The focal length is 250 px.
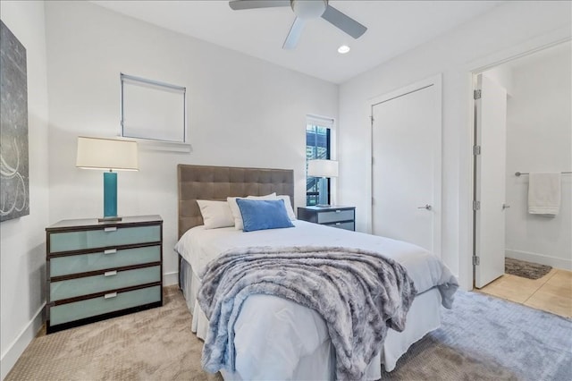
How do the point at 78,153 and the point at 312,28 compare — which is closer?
the point at 78,153

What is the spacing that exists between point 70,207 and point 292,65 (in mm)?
3196

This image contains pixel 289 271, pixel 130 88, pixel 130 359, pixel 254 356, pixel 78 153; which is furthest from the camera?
pixel 130 88

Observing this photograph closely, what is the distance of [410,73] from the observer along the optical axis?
10.5 ft

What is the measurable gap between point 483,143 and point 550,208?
5.80 ft

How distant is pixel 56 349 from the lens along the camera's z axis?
66.5 inches

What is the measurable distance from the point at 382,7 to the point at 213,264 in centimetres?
281

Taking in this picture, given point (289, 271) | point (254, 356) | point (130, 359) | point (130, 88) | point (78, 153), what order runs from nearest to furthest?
point (254, 356) < point (289, 271) < point (130, 359) < point (78, 153) < point (130, 88)

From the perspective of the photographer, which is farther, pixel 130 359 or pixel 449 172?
pixel 449 172

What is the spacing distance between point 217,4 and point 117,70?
4.00 ft

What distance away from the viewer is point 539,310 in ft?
7.27

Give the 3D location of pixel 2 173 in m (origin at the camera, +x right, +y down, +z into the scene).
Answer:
(-1.63, -0.09, 1.41)

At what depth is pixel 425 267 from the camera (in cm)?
167

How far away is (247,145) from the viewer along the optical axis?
3.34m

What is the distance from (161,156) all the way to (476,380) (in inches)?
125

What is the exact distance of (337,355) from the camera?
112 cm

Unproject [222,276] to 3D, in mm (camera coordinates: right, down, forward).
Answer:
(-371, 500, 1429)

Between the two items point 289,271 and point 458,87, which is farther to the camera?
point 458,87

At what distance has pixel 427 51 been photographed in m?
3.00

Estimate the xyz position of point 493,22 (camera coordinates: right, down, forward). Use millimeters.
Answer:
(2061, -1662, 2443)

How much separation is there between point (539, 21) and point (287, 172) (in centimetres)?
290

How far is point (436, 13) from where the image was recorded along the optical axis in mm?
2531

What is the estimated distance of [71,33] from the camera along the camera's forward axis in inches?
91.8
